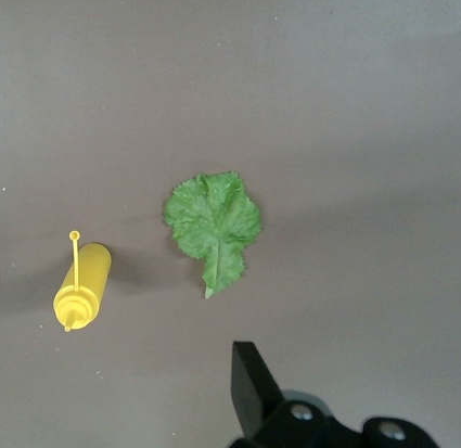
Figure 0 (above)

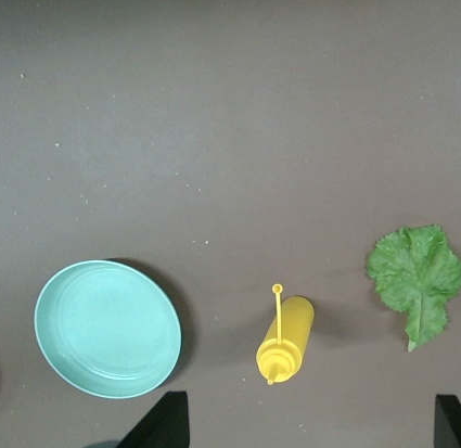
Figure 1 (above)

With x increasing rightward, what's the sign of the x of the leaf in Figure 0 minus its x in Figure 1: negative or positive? Negative.
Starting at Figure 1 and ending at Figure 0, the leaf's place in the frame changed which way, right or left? Left.
